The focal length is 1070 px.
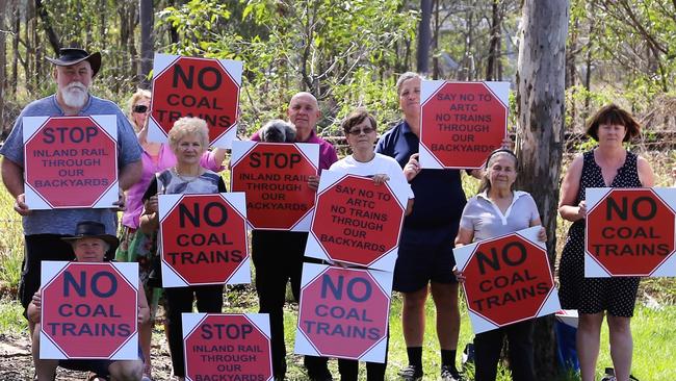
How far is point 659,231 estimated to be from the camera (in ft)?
21.8

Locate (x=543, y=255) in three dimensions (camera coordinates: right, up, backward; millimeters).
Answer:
(1249, -395, -6496)

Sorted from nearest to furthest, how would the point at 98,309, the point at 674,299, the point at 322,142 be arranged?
the point at 98,309 → the point at 322,142 → the point at 674,299

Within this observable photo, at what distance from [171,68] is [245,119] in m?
4.86

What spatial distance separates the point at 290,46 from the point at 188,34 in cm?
126

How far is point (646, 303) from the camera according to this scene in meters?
10.5

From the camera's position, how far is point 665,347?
8.82m

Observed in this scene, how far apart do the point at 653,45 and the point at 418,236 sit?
1128 centimetres

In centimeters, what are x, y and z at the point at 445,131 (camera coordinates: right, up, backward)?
(70, 38, -697)

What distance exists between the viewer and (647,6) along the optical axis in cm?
1653

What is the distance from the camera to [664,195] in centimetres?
658

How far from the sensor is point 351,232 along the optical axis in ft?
21.7

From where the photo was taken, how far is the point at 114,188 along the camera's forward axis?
6.33 metres

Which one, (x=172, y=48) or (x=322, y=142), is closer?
(x=322, y=142)

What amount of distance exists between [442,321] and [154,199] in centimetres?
222

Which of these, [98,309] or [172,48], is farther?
[172,48]

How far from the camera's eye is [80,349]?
601 cm

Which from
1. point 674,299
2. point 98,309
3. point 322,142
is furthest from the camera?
point 674,299

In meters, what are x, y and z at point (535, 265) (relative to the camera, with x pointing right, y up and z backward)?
(1.20, -0.46, -6.52)

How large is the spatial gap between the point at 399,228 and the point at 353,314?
1.99 ft

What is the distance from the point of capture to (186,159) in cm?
639

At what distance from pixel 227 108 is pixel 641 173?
8.82 ft

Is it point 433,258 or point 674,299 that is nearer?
point 433,258
